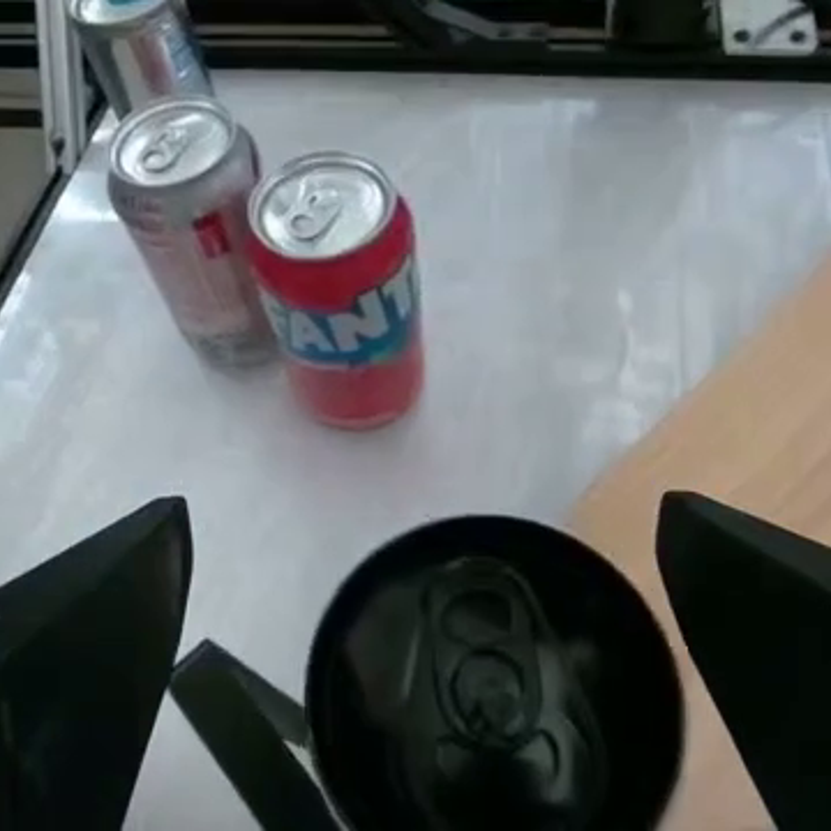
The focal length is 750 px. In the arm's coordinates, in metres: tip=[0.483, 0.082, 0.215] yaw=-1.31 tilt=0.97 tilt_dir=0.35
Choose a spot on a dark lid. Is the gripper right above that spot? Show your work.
Dark lid: at (492, 672)
Spot straight below the gripper: (427, 573)
Error right in the image ≈ 0.008 m
Error up in the image ≈ -0.016 m
Image right, in the arm's axes = (cos(yaw), sin(yaw)) = (cos(-1.31), sin(-1.31)) = (0.258, -0.966)
Image up, in the arm's axes = (-sin(yaw), cos(yaw)) = (0.966, 0.258)
Move = error right · image right + error up · image up = 0.008 · (0.258, -0.966) + (-0.016) · (0.966, 0.258) = (-0.013, -0.012) m
Target = tip + move = (0.483, 0.082) + (-0.013, -0.012) = (0.470, 0.070) m
Distance to move = √((-0.013)² + (-0.012)²) = 0.018 m
Lined up (within 0.02 m)? 0.018 < 0.02, so yes
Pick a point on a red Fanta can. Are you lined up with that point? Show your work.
Red Fanta can: at (345, 287)
Spot straight below the gripper: (427, 573)
Error right in the image ≈ -0.025 m
Error up in the image ≈ 0.141 m
Image right, in the arm's axes = (cos(yaw), sin(yaw)) = (cos(-1.31), sin(-1.31)) = (0.258, -0.966)
Image up, in the arm's axes = (-sin(yaw), cos(yaw)) = (0.966, 0.258)
Move = error right · image right + error up · image up = -0.025 · (0.258, -0.966) + 0.141 · (0.966, 0.258) = (0.130, 0.061) m
Target = tip + move = (0.483, 0.082) + (0.130, 0.061) = (0.613, 0.143) m
Distance to move = √(0.130² + 0.061²) = 0.144 m
Lined up (within 0.02 m)? 0.144 ≥ 0.02, so no
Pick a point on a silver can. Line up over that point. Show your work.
Silver can: at (188, 231)
Spot straight below the gripper: (427, 573)
Error right in the image ≈ -0.091 m
Error up in the image ≈ 0.184 m
Image right, in the arm's axes = (cos(yaw), sin(yaw)) = (cos(-1.31), sin(-1.31)) = (0.258, -0.966)
Image up, in the arm's axes = (-sin(yaw), cos(yaw)) = (0.966, 0.258)
Move = error right · image right + error up · image up = -0.091 · (0.258, -0.966) + 0.184 · (0.966, 0.258) = (0.154, 0.135) m
Target = tip + move = (0.483, 0.082) + (0.154, 0.135) = (0.637, 0.217) m
Distance to move = √(0.154² + 0.135²) = 0.205 m
Lined up to begin with (within 0.02 m)? 0.205 ≥ 0.02, so no
